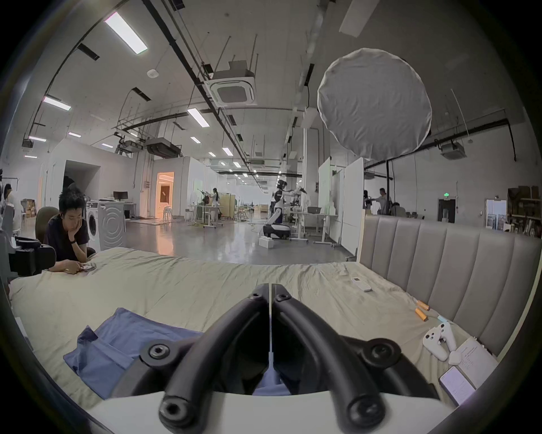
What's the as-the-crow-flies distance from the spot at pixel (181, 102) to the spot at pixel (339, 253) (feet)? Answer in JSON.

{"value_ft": 21.4}

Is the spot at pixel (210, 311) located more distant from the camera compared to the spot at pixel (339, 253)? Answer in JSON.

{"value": false}

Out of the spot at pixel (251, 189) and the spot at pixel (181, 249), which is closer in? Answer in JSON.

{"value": "spot at pixel (181, 249)"}

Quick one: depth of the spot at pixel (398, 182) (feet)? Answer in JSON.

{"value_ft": 20.0}

